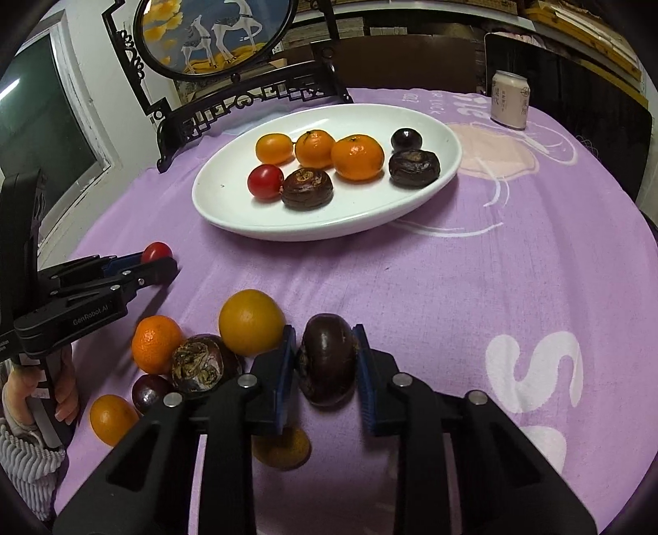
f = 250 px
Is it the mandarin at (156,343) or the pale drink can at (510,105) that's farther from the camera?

pale drink can

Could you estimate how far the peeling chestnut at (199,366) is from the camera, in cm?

10.9

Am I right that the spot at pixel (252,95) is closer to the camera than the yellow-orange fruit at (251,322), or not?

no

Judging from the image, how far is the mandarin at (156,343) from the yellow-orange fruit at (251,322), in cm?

6.4

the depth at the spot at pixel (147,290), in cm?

18.4

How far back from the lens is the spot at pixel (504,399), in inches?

3.5

